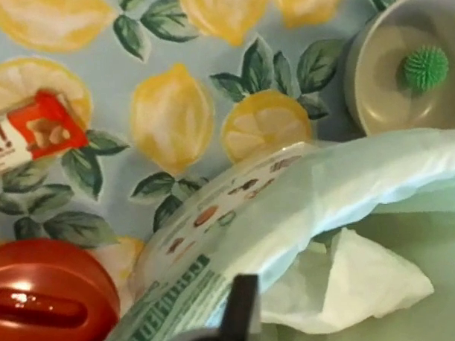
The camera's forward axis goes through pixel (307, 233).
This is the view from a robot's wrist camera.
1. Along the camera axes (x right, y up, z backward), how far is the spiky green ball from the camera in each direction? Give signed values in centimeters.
[10.6, 14.4, -48.1]
